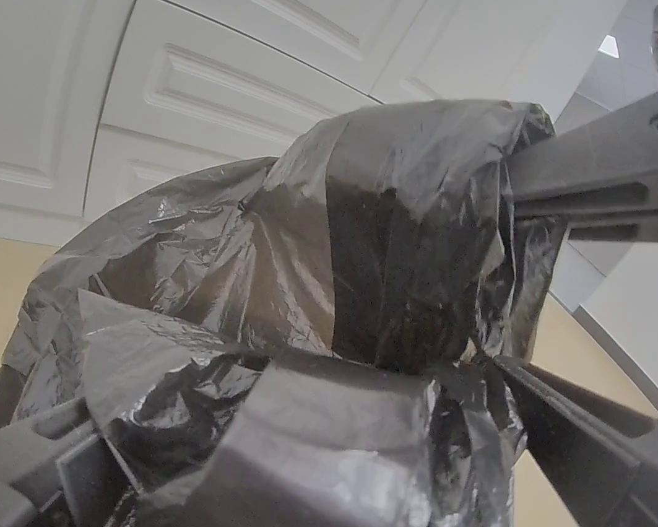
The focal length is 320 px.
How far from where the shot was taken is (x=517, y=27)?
1.739ft

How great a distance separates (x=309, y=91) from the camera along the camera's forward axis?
18.20 inches

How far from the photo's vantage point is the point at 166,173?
46.8 centimetres

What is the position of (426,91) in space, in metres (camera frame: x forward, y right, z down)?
(0.572, 0.200, -0.344)

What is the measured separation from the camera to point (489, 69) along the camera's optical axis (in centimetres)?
59.2

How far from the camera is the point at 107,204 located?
1.513 ft

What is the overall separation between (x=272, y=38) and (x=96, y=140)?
296 millimetres

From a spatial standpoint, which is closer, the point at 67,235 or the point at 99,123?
the point at 99,123

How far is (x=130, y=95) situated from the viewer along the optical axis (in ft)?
1.153

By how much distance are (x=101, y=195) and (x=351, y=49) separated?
18.65 inches

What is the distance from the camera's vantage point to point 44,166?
0.366m

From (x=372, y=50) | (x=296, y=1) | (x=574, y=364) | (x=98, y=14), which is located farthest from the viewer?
(x=574, y=364)

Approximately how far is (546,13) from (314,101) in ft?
2.106

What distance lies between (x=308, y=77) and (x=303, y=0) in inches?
4.63

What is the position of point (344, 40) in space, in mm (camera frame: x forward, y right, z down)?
(428, 23, -348)

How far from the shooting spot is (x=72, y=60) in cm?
28.7

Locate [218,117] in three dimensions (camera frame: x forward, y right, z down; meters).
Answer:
(0.433, -0.169, -0.213)

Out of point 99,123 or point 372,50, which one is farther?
point 372,50

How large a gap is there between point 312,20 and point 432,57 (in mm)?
265

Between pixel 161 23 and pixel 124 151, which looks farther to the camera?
pixel 124 151

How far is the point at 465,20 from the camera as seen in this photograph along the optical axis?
1.563 feet

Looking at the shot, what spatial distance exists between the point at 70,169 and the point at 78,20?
217 millimetres

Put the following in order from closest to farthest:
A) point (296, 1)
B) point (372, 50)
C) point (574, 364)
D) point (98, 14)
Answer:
1. point (98, 14)
2. point (296, 1)
3. point (372, 50)
4. point (574, 364)
